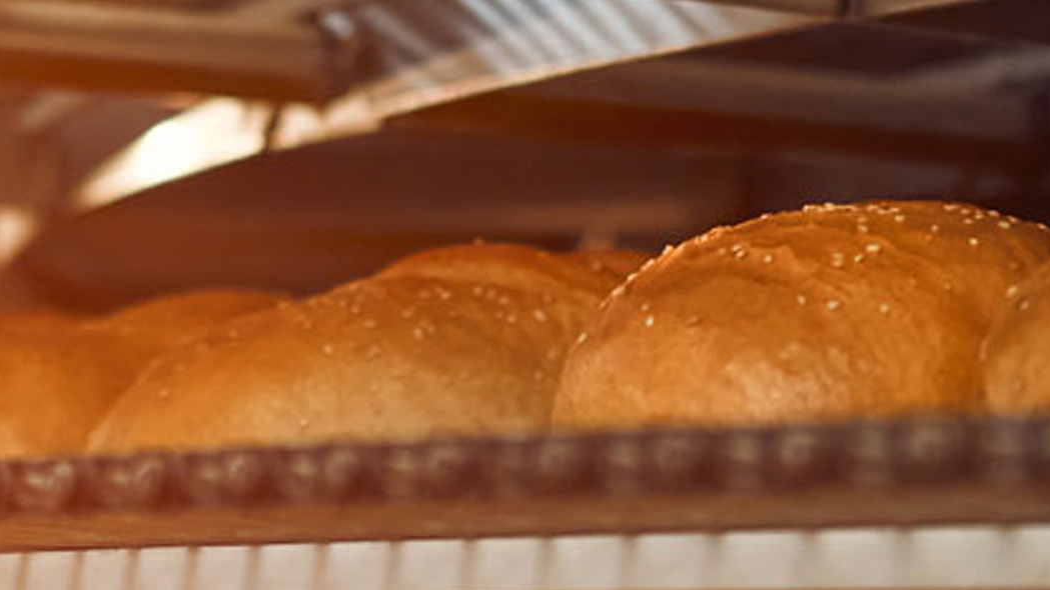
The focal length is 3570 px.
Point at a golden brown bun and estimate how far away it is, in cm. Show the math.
Position in the image: (373, 359)
Edge pixels: (96, 431), (616, 280)
Size in the image = sqrt((616 - 96)^2 + (431 - 280)^2) = 541 px
True size ≈ 15.0 cm
Depth = focal length * true size / size in the image = 3570 * 15.0 / 541 = 99.0 cm
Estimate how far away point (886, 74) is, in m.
1.262
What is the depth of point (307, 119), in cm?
120.8
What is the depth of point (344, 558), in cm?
85.3
